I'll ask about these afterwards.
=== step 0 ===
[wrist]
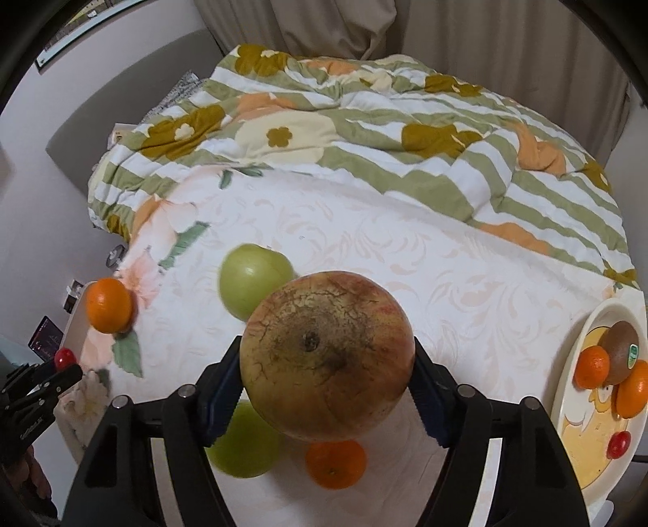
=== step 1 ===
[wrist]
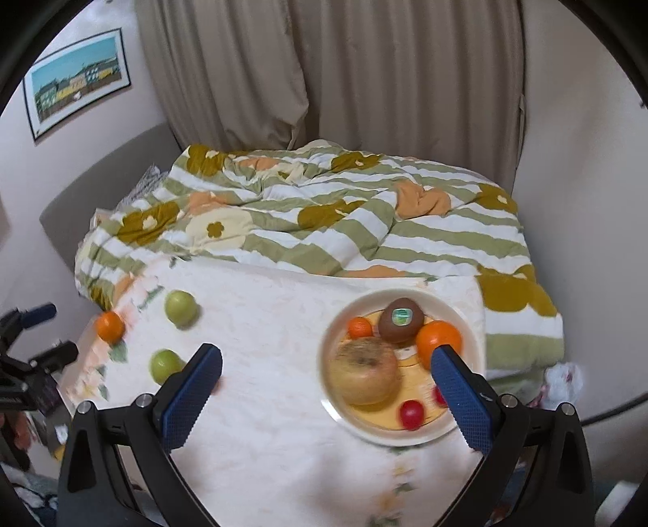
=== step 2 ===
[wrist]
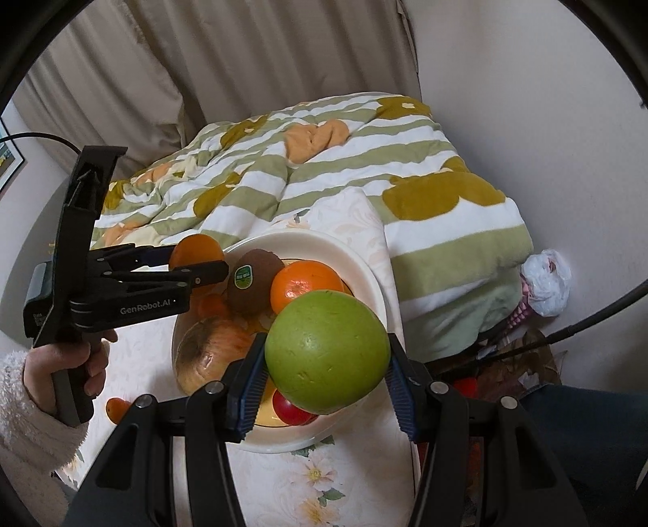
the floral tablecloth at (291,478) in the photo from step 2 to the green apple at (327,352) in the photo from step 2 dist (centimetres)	16
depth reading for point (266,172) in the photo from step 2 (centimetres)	62
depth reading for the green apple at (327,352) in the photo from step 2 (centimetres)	8
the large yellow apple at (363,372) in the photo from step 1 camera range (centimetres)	22
